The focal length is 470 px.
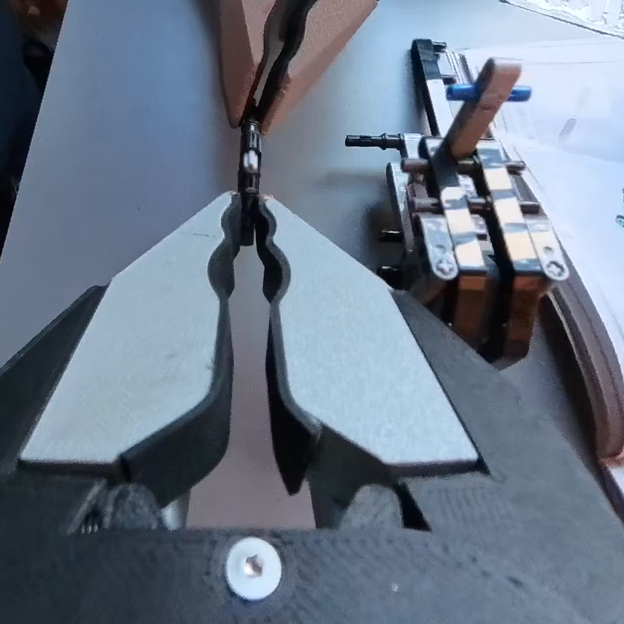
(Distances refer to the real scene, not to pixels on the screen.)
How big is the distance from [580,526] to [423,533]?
0.019 meters

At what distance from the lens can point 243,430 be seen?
0.184 m

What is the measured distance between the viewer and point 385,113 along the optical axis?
0.223 metres

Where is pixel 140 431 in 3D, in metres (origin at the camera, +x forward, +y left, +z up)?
(0.068, 0.025, -0.017)

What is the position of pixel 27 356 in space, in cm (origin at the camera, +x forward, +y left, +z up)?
(7.6, 4.8, -0.7)

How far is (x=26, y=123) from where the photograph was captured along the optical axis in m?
0.271

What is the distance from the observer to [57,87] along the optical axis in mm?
199

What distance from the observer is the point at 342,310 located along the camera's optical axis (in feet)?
0.305

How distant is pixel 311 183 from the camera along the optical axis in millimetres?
209

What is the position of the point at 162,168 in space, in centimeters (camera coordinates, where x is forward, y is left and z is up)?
(19.9, 6.8, 6.6)

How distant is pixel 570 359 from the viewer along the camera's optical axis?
0.211 meters

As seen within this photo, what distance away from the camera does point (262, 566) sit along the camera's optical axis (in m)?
0.056

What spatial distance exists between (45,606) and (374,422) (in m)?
0.046

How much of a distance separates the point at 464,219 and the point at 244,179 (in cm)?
6.9

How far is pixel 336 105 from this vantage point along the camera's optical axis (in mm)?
220
